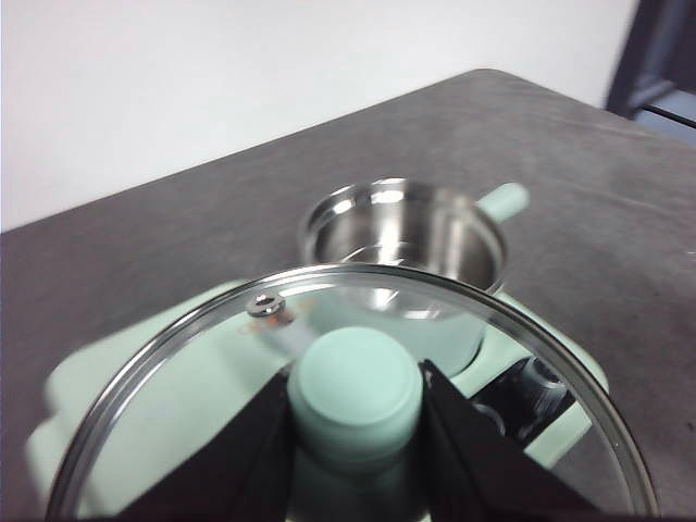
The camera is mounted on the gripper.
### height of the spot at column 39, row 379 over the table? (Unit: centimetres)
0.0

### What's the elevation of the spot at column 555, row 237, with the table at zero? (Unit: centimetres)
0.0

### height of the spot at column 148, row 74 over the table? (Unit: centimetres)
13.4

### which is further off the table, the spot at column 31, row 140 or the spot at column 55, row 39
spot at column 55, row 39

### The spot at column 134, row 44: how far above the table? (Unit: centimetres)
17.0

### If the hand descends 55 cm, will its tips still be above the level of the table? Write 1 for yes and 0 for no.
0.

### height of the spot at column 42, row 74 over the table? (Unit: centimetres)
16.0

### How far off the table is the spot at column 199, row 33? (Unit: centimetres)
16.7

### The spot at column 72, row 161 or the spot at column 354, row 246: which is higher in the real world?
spot at column 354, row 246

